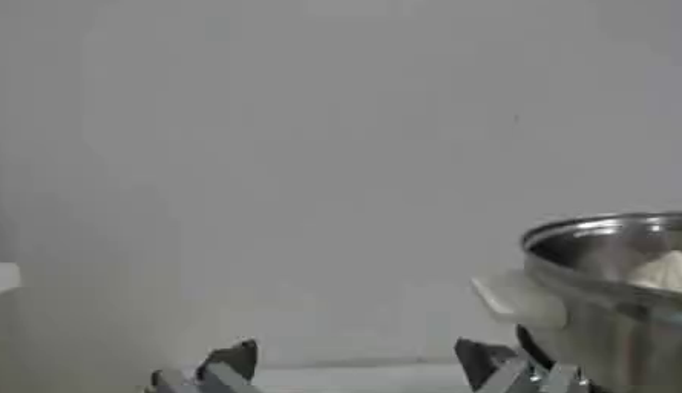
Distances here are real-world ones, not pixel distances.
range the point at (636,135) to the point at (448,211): 0.262 m
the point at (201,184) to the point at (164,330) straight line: 0.225 m
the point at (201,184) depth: 0.692 m
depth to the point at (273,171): 0.688 m
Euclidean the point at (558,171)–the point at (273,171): 0.381 m
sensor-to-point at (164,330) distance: 0.724 m
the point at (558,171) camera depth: 0.682 m
